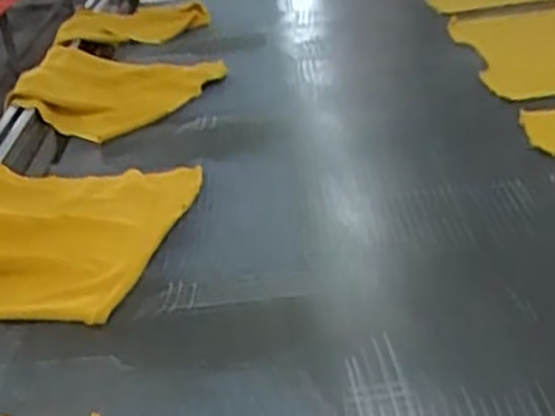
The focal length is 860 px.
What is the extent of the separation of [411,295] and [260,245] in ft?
0.596

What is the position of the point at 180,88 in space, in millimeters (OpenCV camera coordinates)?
(-167, -207, 1475)

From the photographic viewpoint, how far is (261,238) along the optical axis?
1017mm

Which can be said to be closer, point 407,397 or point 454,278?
point 407,397

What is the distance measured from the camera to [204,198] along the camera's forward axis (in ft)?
3.521

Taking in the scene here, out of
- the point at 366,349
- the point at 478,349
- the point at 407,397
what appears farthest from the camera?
the point at 478,349

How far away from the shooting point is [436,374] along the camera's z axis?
3.227 feet

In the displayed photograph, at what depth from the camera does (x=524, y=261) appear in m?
0.992

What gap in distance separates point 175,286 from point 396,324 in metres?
0.262

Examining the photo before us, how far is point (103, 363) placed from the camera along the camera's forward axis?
780 millimetres

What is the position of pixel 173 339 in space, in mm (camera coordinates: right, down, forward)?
(-100, 127, 821)

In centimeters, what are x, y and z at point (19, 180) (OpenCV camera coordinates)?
(-34.1, -3.6, 111.6)

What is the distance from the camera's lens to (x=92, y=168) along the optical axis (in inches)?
49.32

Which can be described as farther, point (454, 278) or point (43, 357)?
point (454, 278)

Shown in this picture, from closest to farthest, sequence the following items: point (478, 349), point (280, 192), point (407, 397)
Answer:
point (407, 397)
point (478, 349)
point (280, 192)

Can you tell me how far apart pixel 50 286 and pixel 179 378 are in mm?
220

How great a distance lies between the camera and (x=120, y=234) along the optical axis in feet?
3.231

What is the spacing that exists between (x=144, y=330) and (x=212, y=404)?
0.419 feet

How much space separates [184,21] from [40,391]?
1.346 metres

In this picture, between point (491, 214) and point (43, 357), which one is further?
point (491, 214)

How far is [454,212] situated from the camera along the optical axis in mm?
1041

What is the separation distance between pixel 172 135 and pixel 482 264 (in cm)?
56.7

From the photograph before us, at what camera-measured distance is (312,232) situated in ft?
3.238
